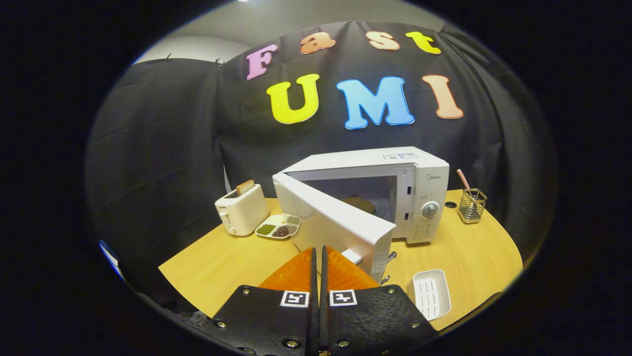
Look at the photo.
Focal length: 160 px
- Which of the two, the food at (359, 202) or the spot at (418, 213), is further from the camera? Answer in a sentence.
- As for the food at (359, 202) and the spot at (418, 213), the farther away is the food at (359, 202).
- Which of the two, the spot at (233, 89) or the toaster at (241, 210), is further from the camera? Answer in a sentence.
- As for the spot at (233, 89) and the toaster at (241, 210), the farther away is the spot at (233, 89).
- Which of the two, the spot at (345, 151) or the spot at (263, 278), is further from the camera? Answer in a sentence.
- As for the spot at (345, 151) and the spot at (263, 278), the farther away is the spot at (345, 151).
